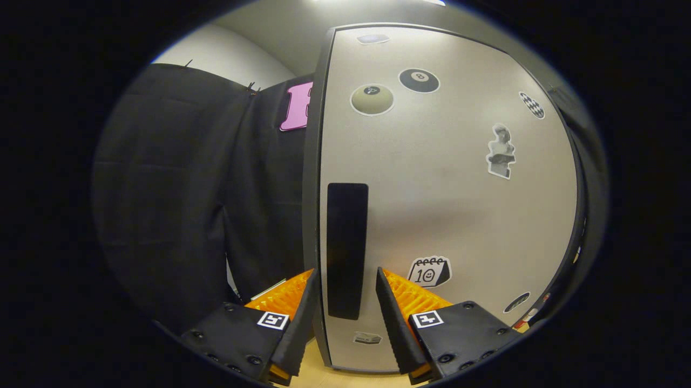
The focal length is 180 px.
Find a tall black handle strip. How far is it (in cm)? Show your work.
Pixel: (347, 250)
Opposite edges: (326, 250), (365, 251)
Size in the image = √((365 − 326)² + (251 − 250)²) = 39 px
Real size ≈ 3.4 cm
Distance = focal length × real size ÷ size in the image = 180 × 3.4 ÷ 39 = 15.7 cm
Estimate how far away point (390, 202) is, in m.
0.147
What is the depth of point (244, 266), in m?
0.710
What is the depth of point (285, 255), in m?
0.670
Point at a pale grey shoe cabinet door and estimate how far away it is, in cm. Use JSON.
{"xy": [453, 204], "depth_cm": 13.2}
